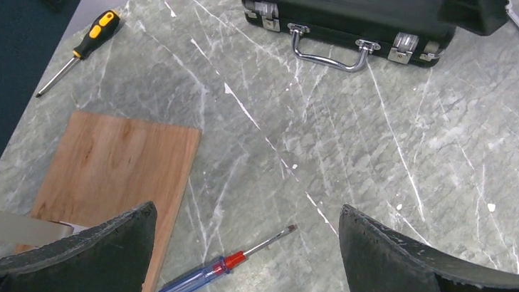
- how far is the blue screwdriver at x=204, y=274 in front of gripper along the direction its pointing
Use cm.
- About 6.1 centimetres.
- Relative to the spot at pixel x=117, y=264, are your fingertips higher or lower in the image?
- Higher.
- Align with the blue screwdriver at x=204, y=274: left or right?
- Left.
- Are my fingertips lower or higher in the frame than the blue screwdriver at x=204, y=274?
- Higher.
